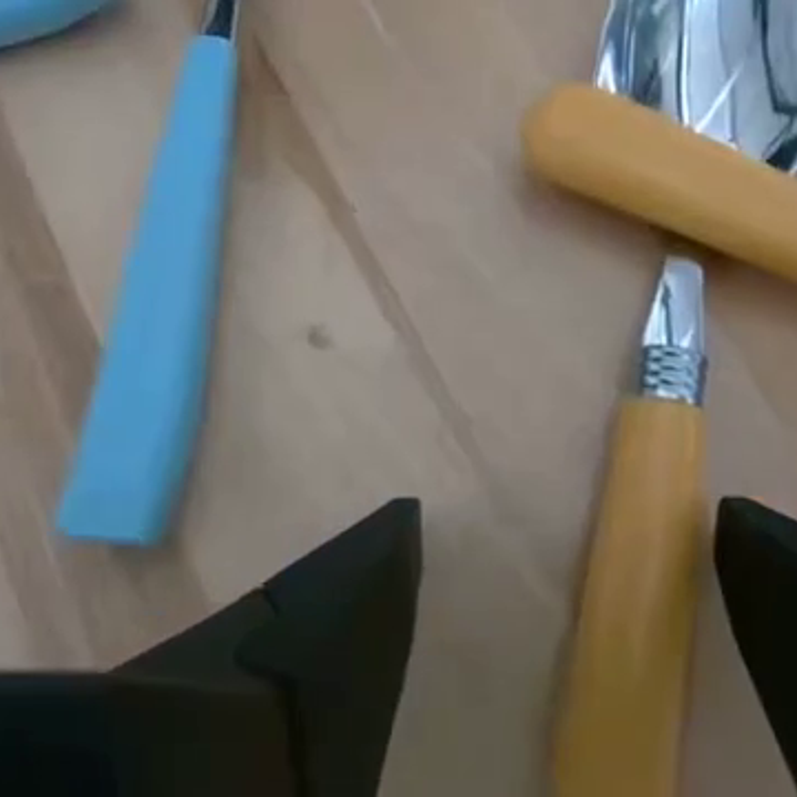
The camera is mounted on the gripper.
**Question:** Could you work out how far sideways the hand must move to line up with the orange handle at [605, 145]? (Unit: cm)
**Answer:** 0.7 to the right

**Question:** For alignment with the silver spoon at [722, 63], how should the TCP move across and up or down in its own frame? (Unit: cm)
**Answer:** 2.8 to the right; 6.7 up

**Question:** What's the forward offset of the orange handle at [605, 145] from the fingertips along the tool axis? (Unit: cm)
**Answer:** 3.1

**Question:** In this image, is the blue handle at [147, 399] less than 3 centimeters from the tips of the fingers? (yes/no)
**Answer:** no

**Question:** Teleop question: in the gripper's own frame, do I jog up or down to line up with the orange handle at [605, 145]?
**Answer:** up

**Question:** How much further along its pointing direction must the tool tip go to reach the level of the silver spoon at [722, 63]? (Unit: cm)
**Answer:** 3.9

